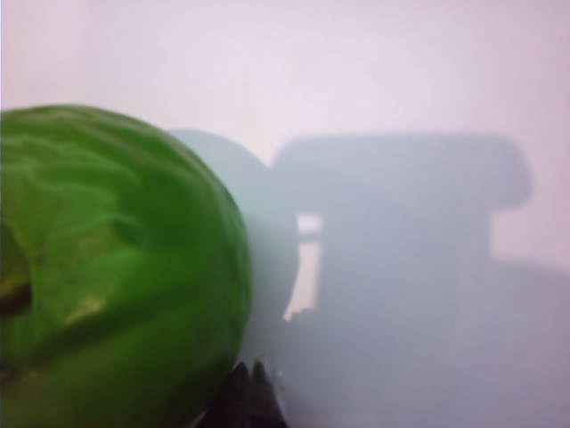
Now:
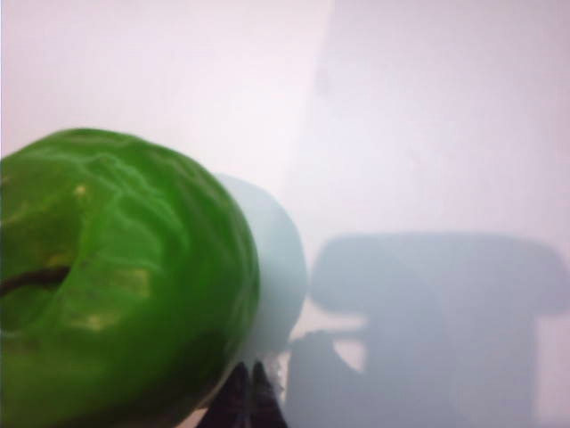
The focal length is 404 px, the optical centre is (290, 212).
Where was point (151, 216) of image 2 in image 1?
moved
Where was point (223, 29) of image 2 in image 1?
out of view
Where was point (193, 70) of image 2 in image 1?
out of view
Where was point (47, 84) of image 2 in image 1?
out of view
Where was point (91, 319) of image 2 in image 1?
moved
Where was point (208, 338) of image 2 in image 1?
moved
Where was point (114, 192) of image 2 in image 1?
moved
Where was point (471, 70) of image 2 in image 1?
out of view
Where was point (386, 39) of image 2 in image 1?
out of view
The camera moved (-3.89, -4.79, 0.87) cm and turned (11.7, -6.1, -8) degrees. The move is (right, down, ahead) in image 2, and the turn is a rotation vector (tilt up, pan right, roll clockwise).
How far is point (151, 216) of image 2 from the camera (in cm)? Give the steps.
Same point in image 1: it moved, so can't triangulate
Estimated depth ≈ 8.5 cm
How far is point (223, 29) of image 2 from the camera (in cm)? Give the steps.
Same point in image 1: out of view, so can't triangulate
Estimated depth ≈ 17.7 cm
